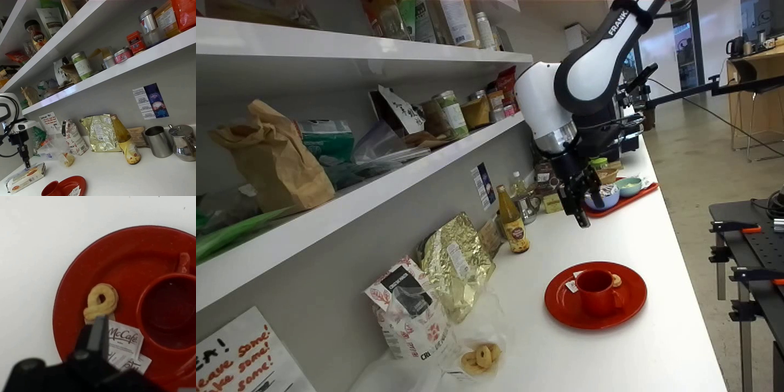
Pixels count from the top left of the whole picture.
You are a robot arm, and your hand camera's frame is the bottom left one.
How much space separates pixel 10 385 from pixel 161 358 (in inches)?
12.44

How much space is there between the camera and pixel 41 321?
0.437 m

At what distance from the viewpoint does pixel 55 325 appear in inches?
16.25

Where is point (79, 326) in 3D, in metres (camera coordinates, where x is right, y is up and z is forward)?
(-0.026, -0.046, 0.410)

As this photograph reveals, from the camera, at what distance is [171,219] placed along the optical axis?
389 millimetres

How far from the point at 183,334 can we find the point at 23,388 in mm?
302

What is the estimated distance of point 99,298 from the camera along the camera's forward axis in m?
0.397

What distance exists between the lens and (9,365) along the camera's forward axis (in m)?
0.453

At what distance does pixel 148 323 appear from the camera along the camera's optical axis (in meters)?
0.381

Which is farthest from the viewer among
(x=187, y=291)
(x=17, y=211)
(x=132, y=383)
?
(x=17, y=211)

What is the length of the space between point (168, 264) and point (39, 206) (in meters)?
0.195

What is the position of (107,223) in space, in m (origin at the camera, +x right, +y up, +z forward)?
(0.014, 0.098, 0.402)

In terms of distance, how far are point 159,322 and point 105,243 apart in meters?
0.129

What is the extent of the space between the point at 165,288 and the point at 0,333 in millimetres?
250

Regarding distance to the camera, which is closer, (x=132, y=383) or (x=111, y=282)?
(x=132, y=383)

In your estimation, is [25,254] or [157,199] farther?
[25,254]

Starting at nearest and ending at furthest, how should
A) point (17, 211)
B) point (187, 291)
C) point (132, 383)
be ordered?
point (132, 383) < point (187, 291) < point (17, 211)

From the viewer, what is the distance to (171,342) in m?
0.362

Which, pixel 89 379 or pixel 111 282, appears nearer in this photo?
pixel 89 379

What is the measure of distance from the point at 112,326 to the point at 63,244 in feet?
0.440

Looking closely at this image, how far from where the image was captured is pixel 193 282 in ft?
1.076

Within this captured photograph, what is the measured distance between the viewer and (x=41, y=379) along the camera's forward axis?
10.6 cm

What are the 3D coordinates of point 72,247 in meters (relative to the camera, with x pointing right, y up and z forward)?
(-0.036, 0.065, 0.414)
